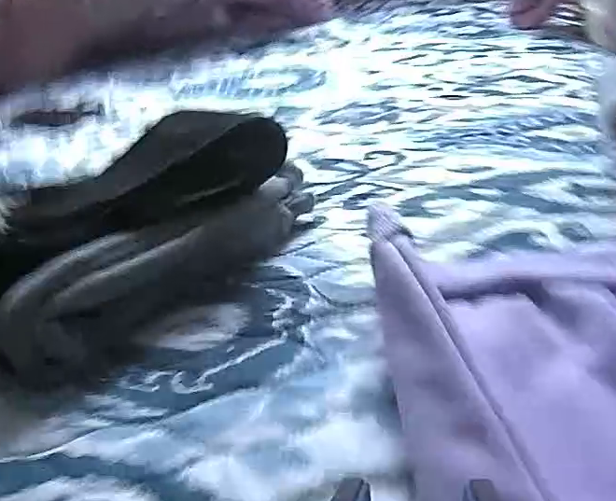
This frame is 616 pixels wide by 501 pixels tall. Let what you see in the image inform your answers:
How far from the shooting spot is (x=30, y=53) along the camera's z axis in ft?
3.84

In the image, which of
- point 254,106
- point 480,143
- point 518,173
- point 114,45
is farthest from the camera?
point 114,45

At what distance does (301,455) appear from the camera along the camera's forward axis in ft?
0.95

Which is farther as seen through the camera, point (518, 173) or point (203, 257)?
point (518, 173)

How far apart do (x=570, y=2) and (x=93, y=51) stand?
0.81 meters

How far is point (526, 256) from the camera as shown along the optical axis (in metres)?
0.41

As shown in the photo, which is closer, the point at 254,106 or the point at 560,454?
the point at 560,454

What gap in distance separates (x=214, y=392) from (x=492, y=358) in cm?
13.6

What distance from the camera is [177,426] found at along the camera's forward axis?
1.035 feet

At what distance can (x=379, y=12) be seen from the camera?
132.1 cm

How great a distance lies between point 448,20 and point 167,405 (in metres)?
1.08

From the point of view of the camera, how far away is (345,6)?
4.530 ft

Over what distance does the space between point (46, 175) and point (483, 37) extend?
725 mm

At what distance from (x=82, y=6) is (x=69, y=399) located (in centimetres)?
96.3

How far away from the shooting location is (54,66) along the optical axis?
116.2 cm

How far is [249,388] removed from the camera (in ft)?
1.10

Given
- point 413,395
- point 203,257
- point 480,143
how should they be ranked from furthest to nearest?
point 480,143
point 203,257
point 413,395

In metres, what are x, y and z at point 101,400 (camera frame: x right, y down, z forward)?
(-0.107, 0.073, 0.340)

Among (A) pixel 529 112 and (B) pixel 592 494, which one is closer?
(B) pixel 592 494

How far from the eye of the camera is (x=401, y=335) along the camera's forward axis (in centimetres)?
33.7

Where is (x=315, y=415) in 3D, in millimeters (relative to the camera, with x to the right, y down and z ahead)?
(3, 75, 312)

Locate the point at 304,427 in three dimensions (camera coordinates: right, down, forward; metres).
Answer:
(-0.002, 0.079, 0.305)

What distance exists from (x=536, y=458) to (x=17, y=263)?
29.2 cm
